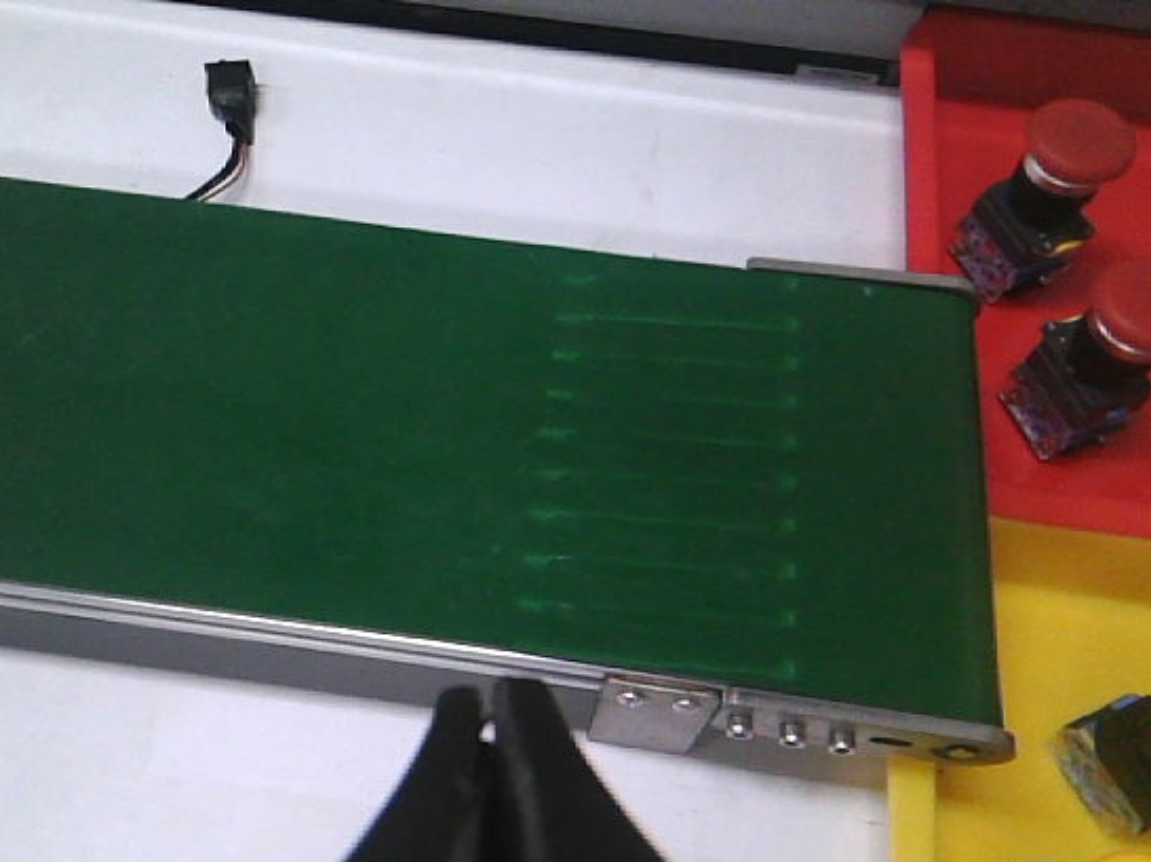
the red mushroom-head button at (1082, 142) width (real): 4 cm
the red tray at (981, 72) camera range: 47 cm
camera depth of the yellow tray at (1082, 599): 37 cm
